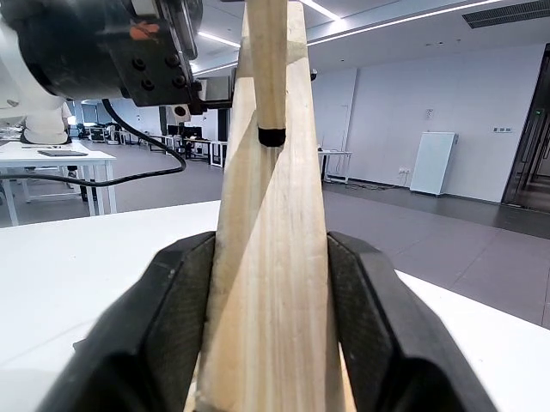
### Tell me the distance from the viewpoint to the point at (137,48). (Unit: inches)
5.5in

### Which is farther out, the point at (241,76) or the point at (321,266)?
the point at (241,76)

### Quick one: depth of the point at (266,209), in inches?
3.8in

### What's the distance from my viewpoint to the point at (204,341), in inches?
3.1in

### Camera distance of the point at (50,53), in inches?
5.8in

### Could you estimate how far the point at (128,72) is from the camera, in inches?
5.9in

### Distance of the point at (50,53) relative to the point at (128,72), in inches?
1.8in

